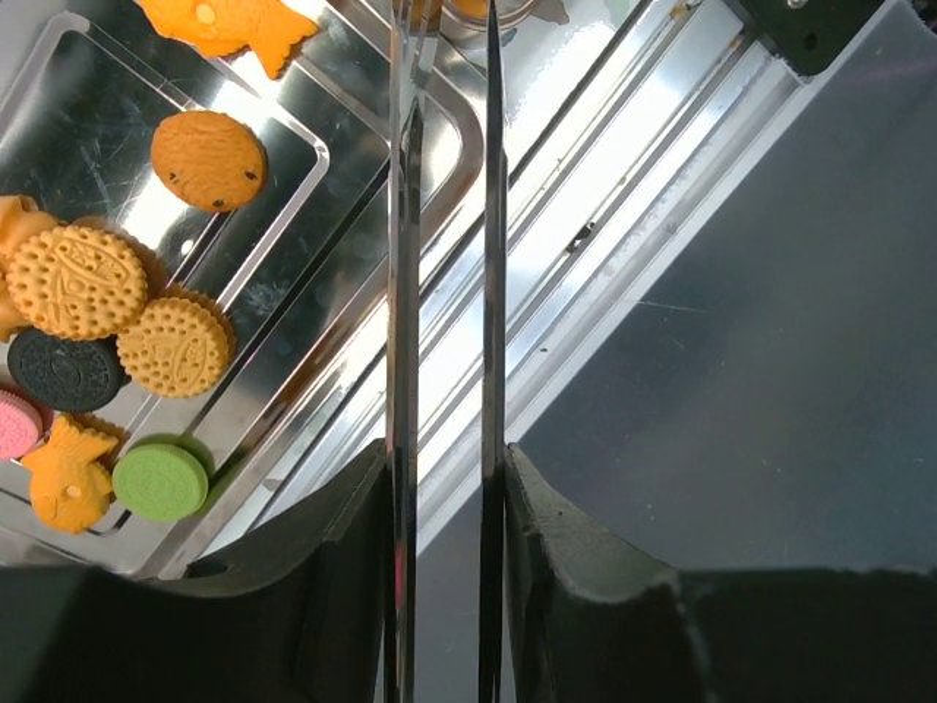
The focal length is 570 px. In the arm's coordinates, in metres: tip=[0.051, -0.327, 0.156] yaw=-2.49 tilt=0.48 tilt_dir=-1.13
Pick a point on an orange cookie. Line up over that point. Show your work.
Orange cookie: at (210, 160)
Where the gripper would land: (426, 300)
Gap right in the picture ≈ -0.089 m
Gap up in the picture ≈ 0.067 m
Picture right, in the arm's axes = (cos(yaw), sin(yaw)) = (cos(-2.49), sin(-2.49)) = (-0.795, -0.606)
Picture up, in the arm's axes = (-sin(yaw), cos(yaw)) = (0.606, -0.795)
Move = gap right × picture right + gap up × picture up = -0.089 × (-0.795, -0.606) + 0.067 × (0.606, -0.795) = (0.111, 0.001) m
New position = tip + move = (0.051, -0.327) + (0.111, 0.001) = (0.162, -0.326) m
Length of the move = √(0.111² + 0.001²) = 0.111 m
Lined up before moving (within 0.02 m)? 0.111 ≥ 0.02, so no
